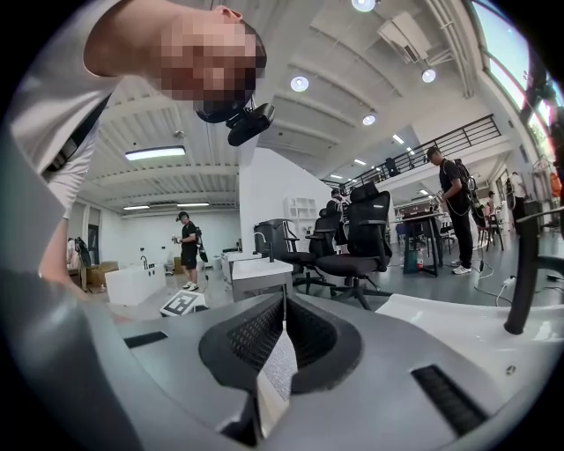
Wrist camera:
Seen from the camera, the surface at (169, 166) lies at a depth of 2.30m.
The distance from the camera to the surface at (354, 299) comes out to 1.05m.
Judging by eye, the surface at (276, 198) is 3.55m from the camera.
